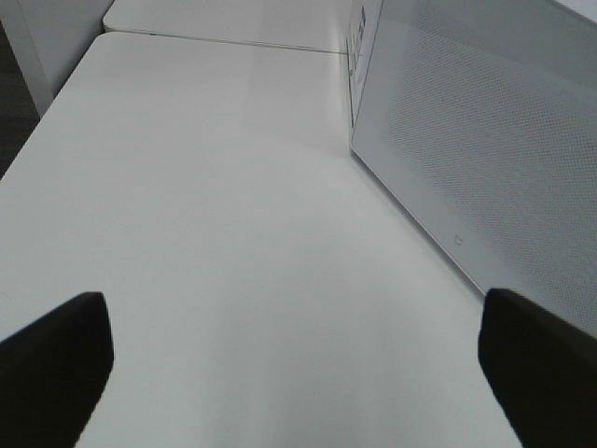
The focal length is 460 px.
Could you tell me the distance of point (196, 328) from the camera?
1.216ft

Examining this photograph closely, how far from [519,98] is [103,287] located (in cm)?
35.4

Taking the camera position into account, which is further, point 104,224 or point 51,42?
point 51,42

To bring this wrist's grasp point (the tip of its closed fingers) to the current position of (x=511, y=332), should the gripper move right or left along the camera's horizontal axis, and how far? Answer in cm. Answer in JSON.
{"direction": "right", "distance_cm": 4.9}

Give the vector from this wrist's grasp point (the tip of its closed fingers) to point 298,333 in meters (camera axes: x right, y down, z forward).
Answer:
(0.002, 0.074, 0.253)

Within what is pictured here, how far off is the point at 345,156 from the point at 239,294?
8.64 inches

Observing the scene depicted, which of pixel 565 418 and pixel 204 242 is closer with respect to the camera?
pixel 565 418

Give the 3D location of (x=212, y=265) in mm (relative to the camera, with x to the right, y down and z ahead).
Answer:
(-76, 56, 414)

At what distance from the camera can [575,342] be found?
90 millimetres

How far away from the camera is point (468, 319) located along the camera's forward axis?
0.398 m

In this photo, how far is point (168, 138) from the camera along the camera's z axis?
0.533m

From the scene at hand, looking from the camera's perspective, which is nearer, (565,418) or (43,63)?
(565,418)

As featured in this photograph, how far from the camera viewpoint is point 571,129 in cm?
29.3

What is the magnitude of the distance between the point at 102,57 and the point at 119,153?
8.25 inches

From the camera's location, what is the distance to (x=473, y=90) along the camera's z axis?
13.85 inches

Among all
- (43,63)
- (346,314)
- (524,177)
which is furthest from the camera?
(43,63)

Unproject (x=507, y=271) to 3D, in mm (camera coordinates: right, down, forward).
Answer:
(171, 55, 376)

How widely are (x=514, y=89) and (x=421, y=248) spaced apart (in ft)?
0.587

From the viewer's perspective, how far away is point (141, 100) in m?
0.580

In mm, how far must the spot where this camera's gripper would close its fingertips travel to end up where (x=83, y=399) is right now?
52

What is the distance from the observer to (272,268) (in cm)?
41.7

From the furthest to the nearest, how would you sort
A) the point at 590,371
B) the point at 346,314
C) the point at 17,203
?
the point at 17,203 > the point at 346,314 > the point at 590,371

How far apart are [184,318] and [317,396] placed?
0.401 ft

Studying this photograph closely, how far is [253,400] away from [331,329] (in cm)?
8.5

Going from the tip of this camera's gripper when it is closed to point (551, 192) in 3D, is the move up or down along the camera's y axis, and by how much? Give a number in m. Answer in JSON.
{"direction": "up", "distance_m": 0.039}

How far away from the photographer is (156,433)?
315 mm

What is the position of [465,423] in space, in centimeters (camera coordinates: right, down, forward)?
(12.2, 15.9, 33.6)
